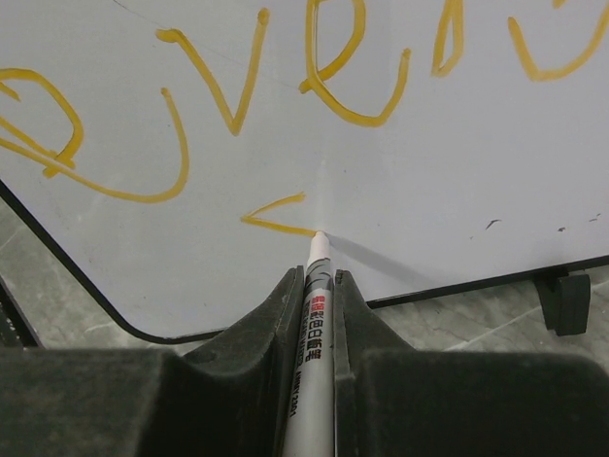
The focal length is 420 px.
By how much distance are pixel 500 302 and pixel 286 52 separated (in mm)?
164

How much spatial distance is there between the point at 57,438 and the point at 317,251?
0.13m

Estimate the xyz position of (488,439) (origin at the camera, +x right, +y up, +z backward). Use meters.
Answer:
(0.013, -0.015, -0.029)

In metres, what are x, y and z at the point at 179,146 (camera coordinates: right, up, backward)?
(-0.048, 0.032, -0.168)

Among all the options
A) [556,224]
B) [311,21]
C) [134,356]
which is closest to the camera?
[134,356]

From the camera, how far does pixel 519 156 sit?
161 mm

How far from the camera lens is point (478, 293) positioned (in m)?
0.22

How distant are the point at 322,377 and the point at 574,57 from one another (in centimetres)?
13.5

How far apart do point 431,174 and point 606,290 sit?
0.386 ft

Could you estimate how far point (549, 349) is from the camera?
0.20m

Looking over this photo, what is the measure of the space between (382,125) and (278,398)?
109 mm

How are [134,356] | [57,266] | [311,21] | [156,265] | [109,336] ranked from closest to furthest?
[134,356] < [311,21] < [156,265] < [109,336] < [57,266]

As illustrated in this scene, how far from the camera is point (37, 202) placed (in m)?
0.19

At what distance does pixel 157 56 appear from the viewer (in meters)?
0.15

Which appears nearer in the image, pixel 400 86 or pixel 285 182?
pixel 400 86

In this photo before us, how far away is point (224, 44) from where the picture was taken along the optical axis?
14.3 cm

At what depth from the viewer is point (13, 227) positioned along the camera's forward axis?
33.2cm

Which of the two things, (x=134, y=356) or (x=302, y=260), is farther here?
(x=302, y=260)

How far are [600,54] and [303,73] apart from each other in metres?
0.10

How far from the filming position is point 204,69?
0.15 m

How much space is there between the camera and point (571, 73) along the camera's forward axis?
0.14 metres

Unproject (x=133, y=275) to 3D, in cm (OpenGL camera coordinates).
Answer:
(-8.3, -2.3, -21.3)
